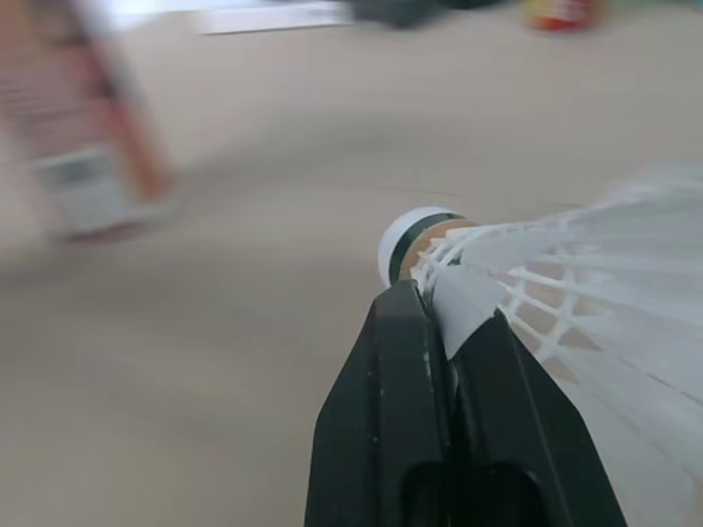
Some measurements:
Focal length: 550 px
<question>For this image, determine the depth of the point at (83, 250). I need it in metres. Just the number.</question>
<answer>0.277</answer>
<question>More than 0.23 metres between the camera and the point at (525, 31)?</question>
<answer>yes</answer>
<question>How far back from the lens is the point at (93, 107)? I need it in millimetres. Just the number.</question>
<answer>260</answer>
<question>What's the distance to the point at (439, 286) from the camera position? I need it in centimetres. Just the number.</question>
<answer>8.7</answer>
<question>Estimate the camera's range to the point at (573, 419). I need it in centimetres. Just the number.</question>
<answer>6.4</answer>
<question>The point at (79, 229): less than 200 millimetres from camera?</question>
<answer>no</answer>
